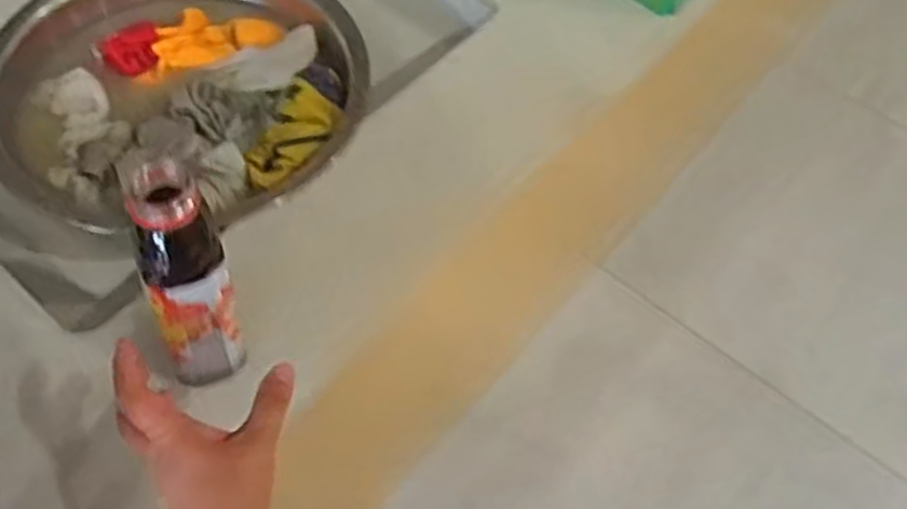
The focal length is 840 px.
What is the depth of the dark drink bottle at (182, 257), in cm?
54.8
